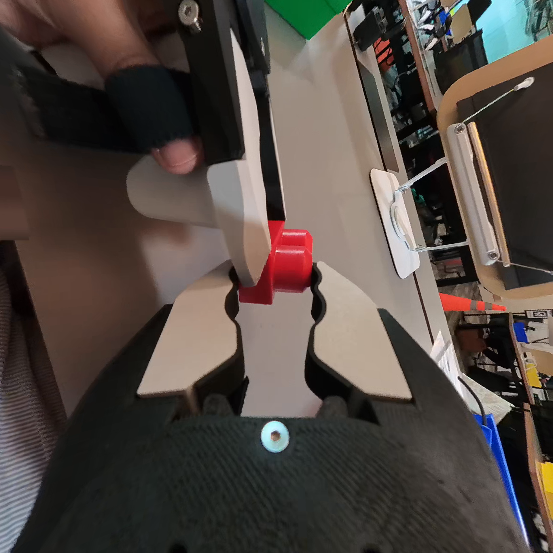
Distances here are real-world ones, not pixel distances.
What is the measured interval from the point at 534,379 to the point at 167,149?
5.109 meters

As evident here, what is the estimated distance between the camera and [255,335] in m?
0.199

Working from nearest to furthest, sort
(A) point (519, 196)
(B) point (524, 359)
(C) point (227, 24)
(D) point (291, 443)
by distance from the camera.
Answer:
(D) point (291, 443)
(C) point (227, 24)
(A) point (519, 196)
(B) point (524, 359)

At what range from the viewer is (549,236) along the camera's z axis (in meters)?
0.321

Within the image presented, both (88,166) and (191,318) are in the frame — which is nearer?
(191,318)

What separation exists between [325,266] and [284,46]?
14.40 inches

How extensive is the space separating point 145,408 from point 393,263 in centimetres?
47.3

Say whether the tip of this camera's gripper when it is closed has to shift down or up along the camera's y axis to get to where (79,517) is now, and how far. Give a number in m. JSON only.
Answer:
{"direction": "down", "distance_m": 0.048}

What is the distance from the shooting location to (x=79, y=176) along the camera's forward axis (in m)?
0.135

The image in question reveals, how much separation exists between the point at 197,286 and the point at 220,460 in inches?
2.80

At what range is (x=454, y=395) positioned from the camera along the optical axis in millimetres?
63

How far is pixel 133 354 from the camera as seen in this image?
73mm

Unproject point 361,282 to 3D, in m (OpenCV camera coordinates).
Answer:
(0.128, 0.009, 0.348)

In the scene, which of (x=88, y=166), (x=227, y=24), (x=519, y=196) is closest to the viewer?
(x=227, y=24)

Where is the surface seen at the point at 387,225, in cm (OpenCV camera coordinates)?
(21.7, -9.9, 45.3)

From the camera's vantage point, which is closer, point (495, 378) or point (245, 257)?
point (245, 257)

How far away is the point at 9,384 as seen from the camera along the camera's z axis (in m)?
0.111

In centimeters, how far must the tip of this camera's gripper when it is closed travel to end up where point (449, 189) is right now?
223.1

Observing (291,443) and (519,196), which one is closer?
(291,443)

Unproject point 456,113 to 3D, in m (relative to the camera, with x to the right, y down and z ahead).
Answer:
(0.266, -0.241, 0.343)

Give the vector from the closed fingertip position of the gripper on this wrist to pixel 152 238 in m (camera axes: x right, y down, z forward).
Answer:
(-0.083, -0.019, 0.011)

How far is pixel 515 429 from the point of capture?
186.1cm

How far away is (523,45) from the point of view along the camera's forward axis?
12.542 ft

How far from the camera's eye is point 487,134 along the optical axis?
1.084 feet

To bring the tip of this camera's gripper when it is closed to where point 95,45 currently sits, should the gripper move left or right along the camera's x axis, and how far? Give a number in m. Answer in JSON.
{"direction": "left", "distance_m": 0.058}

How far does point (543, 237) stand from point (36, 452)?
0.550m

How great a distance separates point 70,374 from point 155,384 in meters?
0.090
